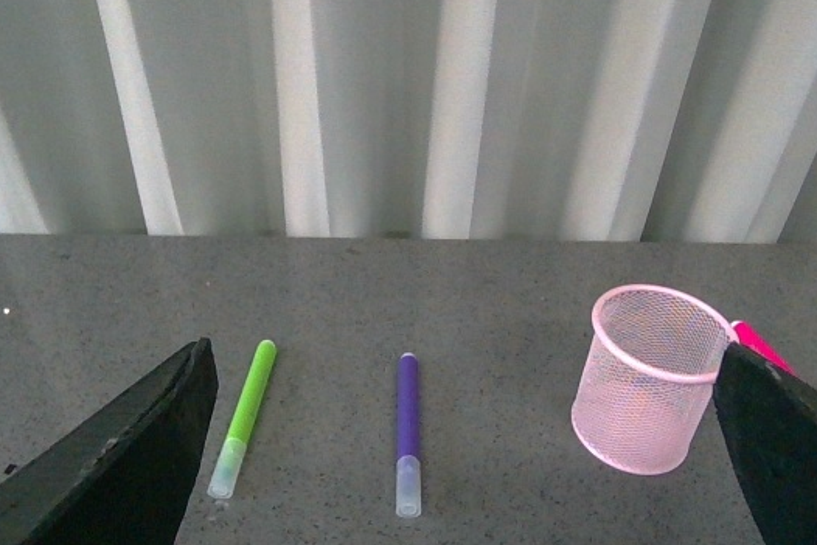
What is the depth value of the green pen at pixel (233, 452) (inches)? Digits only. 15.9
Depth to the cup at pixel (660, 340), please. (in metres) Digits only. 0.440
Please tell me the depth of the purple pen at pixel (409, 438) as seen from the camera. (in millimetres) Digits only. 421
